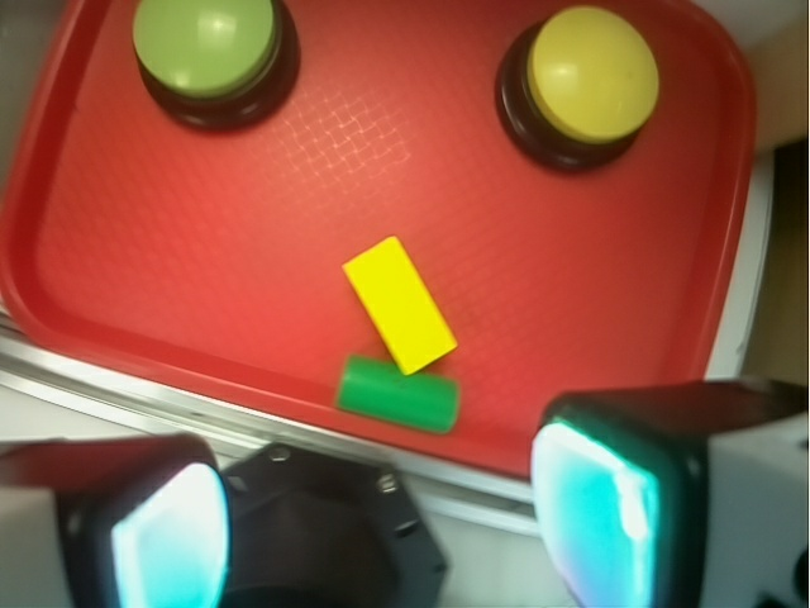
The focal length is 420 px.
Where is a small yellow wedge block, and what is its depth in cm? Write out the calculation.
Location: (384, 278)
Endpoints: (368, 250), (431, 361)
Size in pixels = √((431 - 368)² + (361 - 250)²) = 128 px
Physical size ≈ 6.3 cm
Distance from the camera = focal length · physical size / size in pixels = 420 · 6.3 / 128 = 20.7 cm
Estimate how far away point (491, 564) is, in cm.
23.7
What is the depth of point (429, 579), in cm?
21.6
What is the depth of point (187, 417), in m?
0.223
